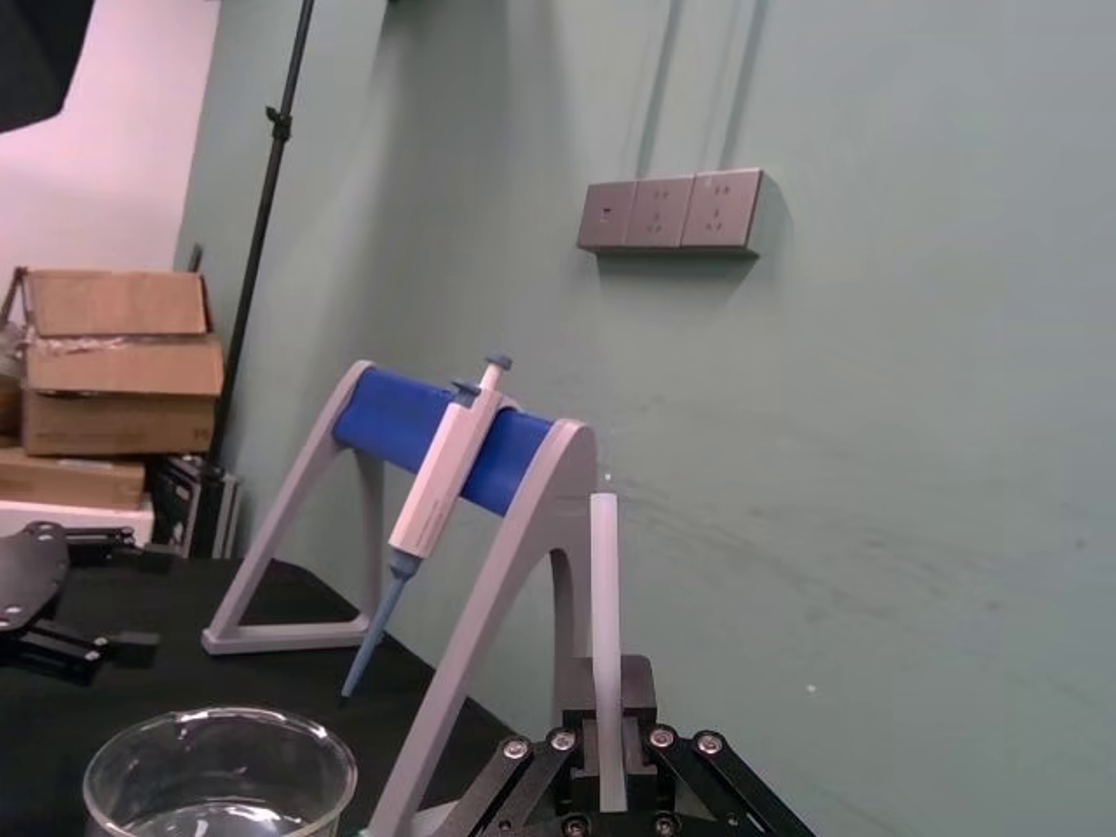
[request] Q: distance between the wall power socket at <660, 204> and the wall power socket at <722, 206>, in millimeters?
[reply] around 93 mm
